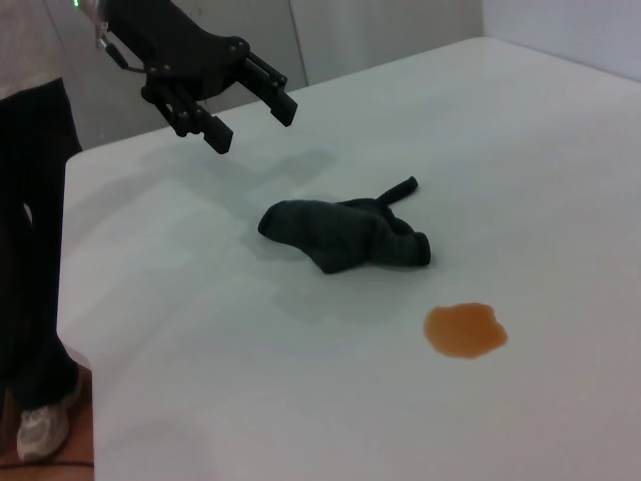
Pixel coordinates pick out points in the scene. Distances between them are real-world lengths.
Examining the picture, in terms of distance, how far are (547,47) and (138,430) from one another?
0.651 meters

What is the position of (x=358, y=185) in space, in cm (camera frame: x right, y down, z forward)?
(2.8, -5.2, 54.9)

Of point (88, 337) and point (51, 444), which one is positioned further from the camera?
point (51, 444)

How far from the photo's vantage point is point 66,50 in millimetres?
1825

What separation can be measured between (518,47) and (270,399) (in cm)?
63.1

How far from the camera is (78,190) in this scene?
2.114 ft

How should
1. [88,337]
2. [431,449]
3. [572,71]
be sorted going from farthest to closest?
[572,71], [88,337], [431,449]

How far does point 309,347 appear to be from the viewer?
37.7 cm

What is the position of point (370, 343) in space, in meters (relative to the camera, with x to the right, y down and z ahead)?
(0.026, 0.062, 0.371)

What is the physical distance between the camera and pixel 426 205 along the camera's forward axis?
49.9 centimetres

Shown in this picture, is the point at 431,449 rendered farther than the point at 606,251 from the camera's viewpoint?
No

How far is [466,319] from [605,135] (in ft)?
0.922

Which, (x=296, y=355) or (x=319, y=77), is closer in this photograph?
(x=296, y=355)

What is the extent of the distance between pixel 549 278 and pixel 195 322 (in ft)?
0.781

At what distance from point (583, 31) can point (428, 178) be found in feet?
0.982

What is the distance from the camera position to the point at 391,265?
0.436 m

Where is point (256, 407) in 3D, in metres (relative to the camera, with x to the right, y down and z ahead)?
(-0.040, 0.092, 0.342)

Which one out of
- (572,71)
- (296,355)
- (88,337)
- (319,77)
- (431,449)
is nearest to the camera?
(431,449)

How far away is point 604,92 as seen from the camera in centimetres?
63.1

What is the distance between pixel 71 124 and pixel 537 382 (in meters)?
1.338

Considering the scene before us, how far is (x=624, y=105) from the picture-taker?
59.8 centimetres

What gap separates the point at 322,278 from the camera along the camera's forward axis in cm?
43.7

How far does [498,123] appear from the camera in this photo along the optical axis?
0.613 meters
